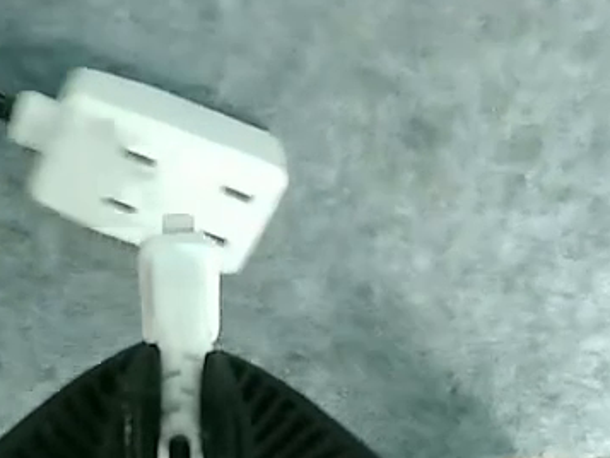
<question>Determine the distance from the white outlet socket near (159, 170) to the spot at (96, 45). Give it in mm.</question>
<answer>30 mm</answer>
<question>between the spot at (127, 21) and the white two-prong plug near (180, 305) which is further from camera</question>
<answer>The spot at (127, 21)</answer>
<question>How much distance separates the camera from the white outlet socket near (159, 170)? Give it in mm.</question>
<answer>154 mm</answer>
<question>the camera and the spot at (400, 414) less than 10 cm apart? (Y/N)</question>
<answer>N</answer>
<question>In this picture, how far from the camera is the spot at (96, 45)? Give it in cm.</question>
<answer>15.8 cm</answer>
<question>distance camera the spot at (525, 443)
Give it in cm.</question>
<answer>24.4 cm</answer>
